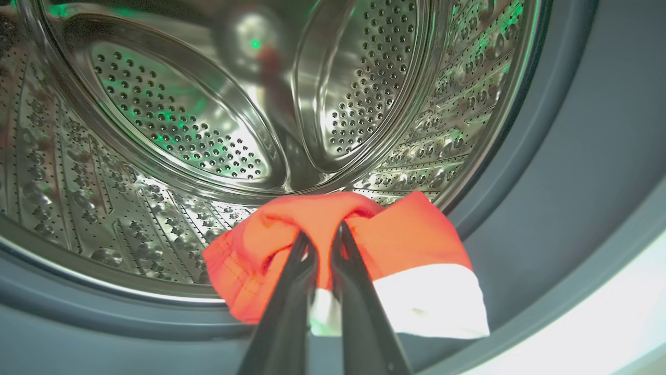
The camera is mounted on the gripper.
What distance separates the spot at pixel column 215, row 58 from the camera?

approx. 0.321m

i need the depth for the spot at pixel column 134, row 344

approx. 0.154m

Could you work out the distance between the spot at pixel column 134, row 344 and the spot at pixel column 272, row 105?

approx. 0.291m

The spot at pixel column 149, row 329 and the spot at pixel column 272, row 105: which is further from the camera?

the spot at pixel column 272, row 105

